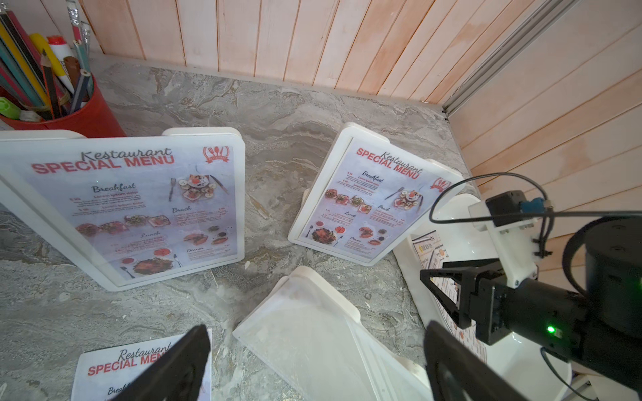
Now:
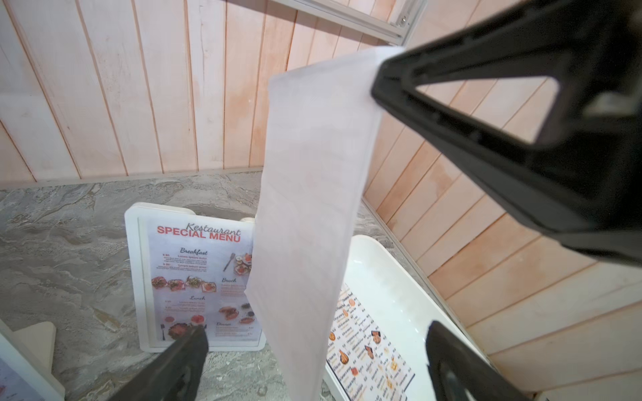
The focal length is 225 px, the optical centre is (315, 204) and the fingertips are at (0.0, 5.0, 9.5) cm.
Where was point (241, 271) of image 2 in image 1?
[398, 203]
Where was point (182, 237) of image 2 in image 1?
[372, 162]
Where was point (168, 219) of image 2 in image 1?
[371, 144]
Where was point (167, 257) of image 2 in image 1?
[349, 176]
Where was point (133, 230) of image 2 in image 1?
[340, 147]
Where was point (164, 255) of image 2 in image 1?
[348, 173]
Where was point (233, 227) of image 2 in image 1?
[419, 165]
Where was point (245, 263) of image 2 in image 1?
[407, 198]
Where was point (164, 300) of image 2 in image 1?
[326, 208]
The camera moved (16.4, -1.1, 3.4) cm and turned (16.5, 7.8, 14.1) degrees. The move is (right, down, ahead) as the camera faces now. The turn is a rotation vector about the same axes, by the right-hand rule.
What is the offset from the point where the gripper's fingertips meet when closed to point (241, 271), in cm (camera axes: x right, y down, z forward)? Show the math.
Match in image 1: (398, 203)
Lens distortion: small
With the camera's turn undone = (398, 203) rotated by (-16.5, -7.8, -14.1) degrees = (372, 251)
Parallax in x = 372 − 241 = 131 px
Pixels from centre = 372 − 315 = 57 px
Depth = (focal length × move right − pixels from centre × move ahead) / parallax = (225 × 16.4 − 57 × 3.4) / 131 = (3690 − 193.8) / 131 = 3496.2 / 131 = 26.7 cm
Right of the camera ≈ -8.8 cm
Down from the camera ≈ 7.4 cm
Offset = (right, down, depth) − fingertips = (-8.8, 7.4, 26.7) − (0.0, 5.0, 9.5) = (-8.8, 2.4, 17.2) cm
Would closing now pinch that exact spot? no
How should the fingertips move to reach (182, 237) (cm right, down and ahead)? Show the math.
Match in image 1: (372, 162)
Lens distortion: small
With the camera's turn undone = (372, 162) rotated by (-16.5, -7.8, -14.1) degrees = (336, 219)
Parallax in x = 336 − 182 = 154 px
Pixels from centre = 336 − 315 = 21 px
Depth = (focal length × move right − pixels from centre × move ahead) / parallax = (225 × 16.4 − 21 × 3.4) / 154 = (3690 − 71.4) / 154 = 3618.6 / 154 = 23.5 cm
Right of the camera ≈ -13.9 cm
Down from the camera ≈ 3.1 cm
Offset = (right, down, depth) − fingertips = (-13.9, 3.1, 23.5) − (0.0, 5.0, 9.5) = (-13.9, -1.9, 14.0) cm
Would closing now pinch that exact spot? no
